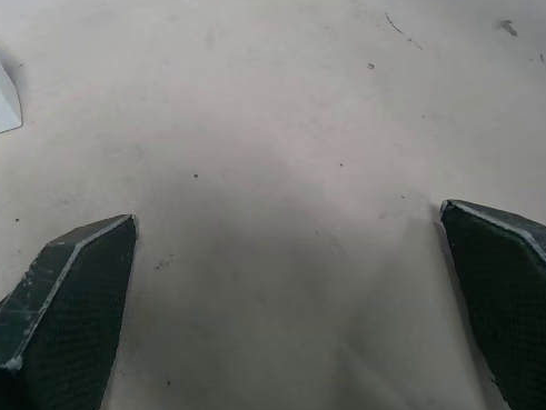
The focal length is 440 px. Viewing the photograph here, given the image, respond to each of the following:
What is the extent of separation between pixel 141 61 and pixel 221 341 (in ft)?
0.316

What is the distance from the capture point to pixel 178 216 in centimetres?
10.8

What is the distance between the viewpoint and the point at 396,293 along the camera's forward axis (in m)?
0.097

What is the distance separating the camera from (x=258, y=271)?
10.0 centimetres

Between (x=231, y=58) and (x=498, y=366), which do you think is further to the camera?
(x=231, y=58)

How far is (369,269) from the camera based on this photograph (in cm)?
10.0

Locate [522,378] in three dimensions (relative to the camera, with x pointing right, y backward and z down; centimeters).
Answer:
(4.0, -7.2, 2.8)

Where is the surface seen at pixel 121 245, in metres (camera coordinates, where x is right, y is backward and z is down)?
(-0.030, -0.086, 0.008)

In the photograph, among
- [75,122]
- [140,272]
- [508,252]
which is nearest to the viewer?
[508,252]

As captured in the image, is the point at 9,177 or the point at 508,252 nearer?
the point at 508,252

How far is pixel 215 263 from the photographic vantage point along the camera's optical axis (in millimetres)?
101

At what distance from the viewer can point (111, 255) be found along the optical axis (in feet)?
0.262

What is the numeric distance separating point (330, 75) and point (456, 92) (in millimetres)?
38

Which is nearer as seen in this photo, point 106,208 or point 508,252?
point 508,252

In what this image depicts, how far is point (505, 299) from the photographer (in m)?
0.077

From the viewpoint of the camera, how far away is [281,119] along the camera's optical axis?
127 millimetres

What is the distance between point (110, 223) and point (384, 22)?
11.8cm

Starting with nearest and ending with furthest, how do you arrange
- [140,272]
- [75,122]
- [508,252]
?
[508,252]
[140,272]
[75,122]

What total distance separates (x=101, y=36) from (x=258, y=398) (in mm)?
129

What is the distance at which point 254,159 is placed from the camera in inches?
4.66

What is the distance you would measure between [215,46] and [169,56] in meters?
0.016

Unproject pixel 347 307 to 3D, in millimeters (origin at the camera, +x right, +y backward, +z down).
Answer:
(16, -95, 22)

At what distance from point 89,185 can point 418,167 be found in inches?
3.41
